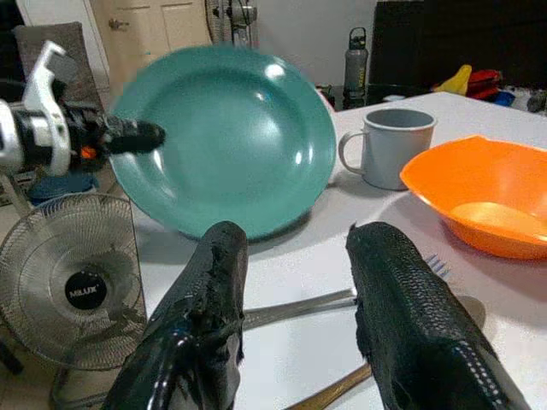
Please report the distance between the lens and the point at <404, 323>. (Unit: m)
0.06

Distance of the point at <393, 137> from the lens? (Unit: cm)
38

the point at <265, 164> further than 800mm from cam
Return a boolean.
false

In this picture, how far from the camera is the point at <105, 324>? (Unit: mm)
866

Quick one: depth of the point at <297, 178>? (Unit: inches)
15

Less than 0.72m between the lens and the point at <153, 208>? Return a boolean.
true

